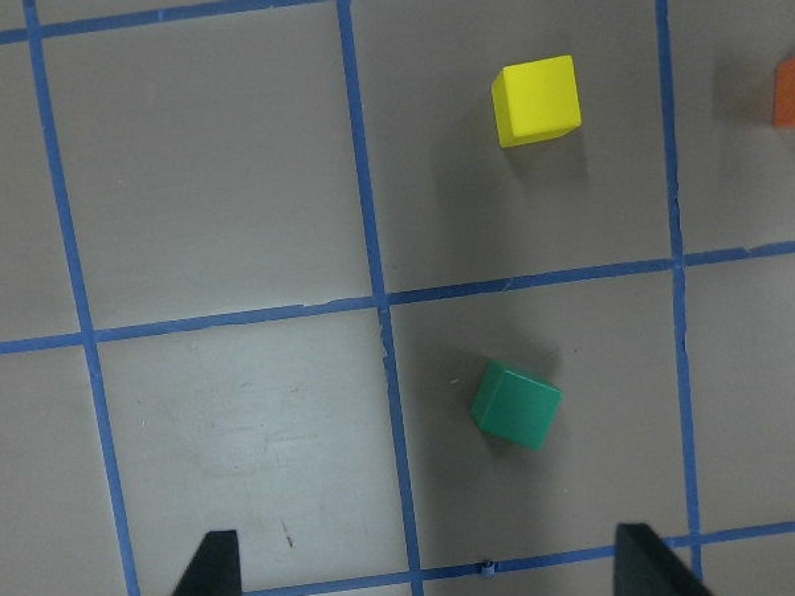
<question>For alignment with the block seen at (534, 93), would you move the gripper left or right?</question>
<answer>Right.</answer>
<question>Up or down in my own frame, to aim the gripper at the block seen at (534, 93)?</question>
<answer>Up.</answer>
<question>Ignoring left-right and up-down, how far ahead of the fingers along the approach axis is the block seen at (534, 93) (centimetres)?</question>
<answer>29.4 centimetres.</answer>
